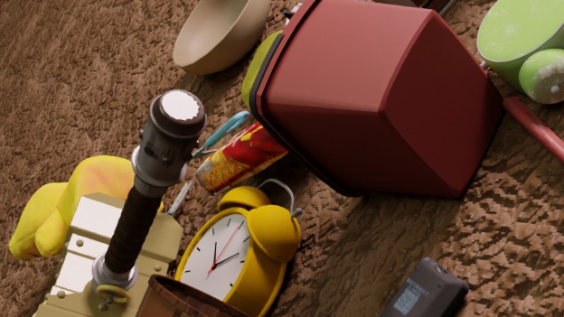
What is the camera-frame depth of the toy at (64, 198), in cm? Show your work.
Edge pixels: (11, 254), (127, 159)
True size across the line of sight ≈ 16.9 cm
Size in pixels = sqrt((127 - 11)^2 + (254 - 159)^2) = 150 px
Focal length ≈ 830 px
Depth = focal length * true size / size in pixels = 830 * 16.9 / 150 = 93.5 cm
